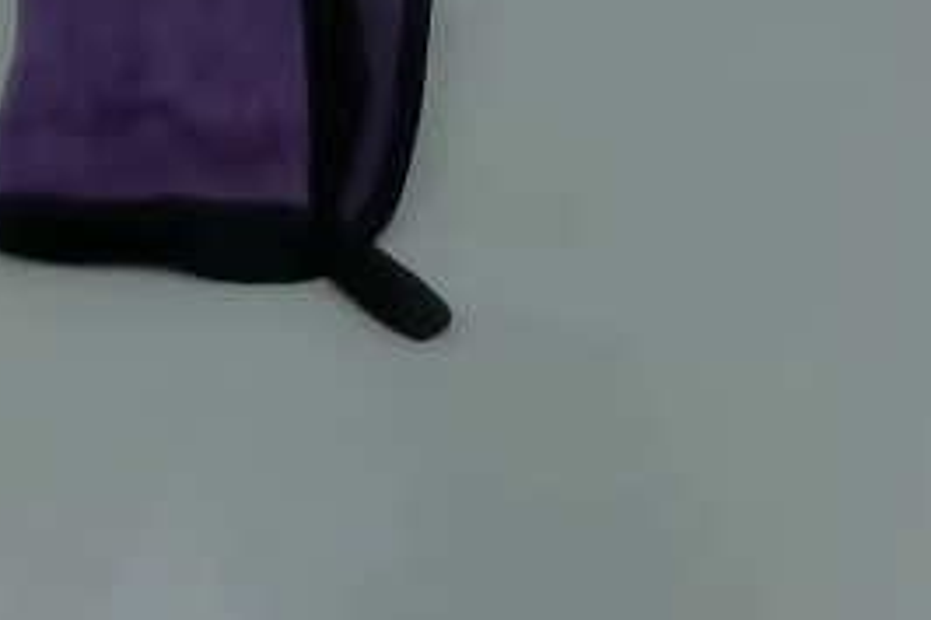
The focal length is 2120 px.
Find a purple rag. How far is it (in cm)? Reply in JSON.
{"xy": [215, 92], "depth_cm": 58.3}
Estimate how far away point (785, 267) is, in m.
0.574
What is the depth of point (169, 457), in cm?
53.9
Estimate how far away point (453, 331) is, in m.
0.561
